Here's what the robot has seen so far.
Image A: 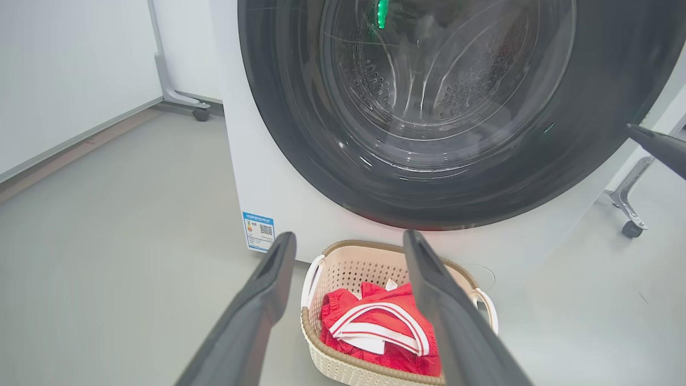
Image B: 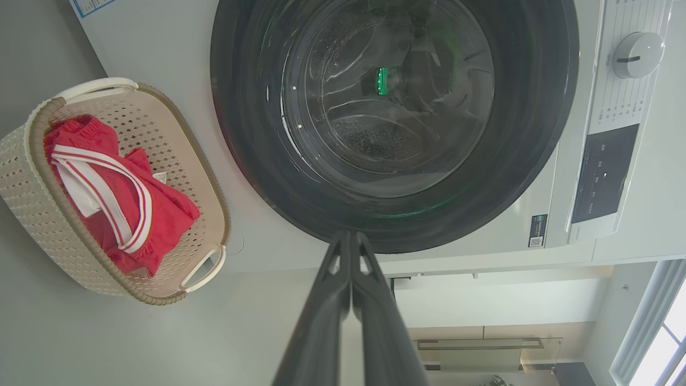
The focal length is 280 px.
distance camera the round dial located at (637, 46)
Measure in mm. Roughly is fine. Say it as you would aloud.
Three hundred forty-two millimetres.

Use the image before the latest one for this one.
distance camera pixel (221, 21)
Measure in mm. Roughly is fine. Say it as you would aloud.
Three hundred fifty-five millimetres.

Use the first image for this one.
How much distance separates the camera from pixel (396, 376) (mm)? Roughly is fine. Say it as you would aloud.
Three hundred thirty-two millimetres.

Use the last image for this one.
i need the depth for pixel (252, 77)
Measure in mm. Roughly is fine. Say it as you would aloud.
Three hundred ninety-two millimetres.

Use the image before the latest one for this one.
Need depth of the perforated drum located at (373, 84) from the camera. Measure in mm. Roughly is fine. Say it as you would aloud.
Four hundred twenty-seven millimetres.

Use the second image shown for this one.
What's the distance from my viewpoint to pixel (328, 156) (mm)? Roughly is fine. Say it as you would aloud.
Four hundred sixty-seven millimetres.

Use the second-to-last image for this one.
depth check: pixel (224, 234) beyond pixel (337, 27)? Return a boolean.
True

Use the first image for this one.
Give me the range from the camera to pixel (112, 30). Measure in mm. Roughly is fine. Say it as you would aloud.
Eight hundred fourteen millimetres.

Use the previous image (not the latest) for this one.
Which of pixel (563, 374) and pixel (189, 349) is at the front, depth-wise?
Pixel (189, 349).

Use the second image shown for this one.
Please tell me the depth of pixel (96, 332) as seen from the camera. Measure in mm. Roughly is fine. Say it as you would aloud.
Four hundred three millimetres.

